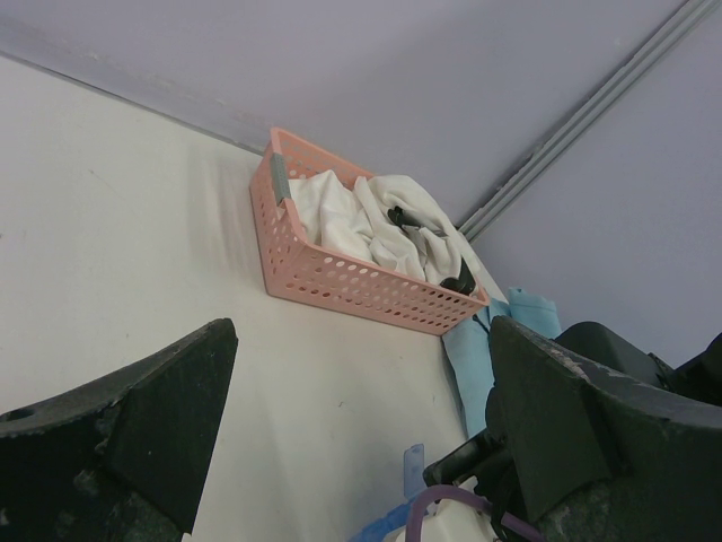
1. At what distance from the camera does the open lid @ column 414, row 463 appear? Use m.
Depth: 0.354 meters.
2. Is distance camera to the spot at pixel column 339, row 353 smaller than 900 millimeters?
yes
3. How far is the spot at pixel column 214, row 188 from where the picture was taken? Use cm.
Close to 51.1 centimeters.
